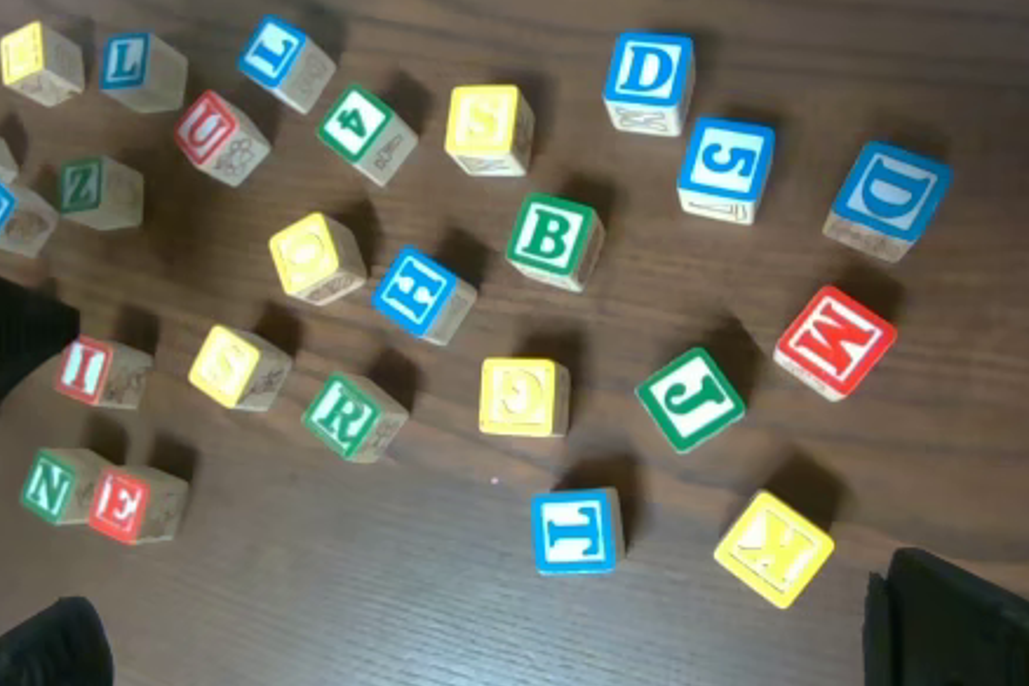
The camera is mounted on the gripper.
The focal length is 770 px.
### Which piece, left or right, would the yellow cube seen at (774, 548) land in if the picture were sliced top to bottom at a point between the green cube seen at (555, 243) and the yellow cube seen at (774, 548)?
right

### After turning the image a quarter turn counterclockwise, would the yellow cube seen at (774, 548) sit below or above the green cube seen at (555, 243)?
above

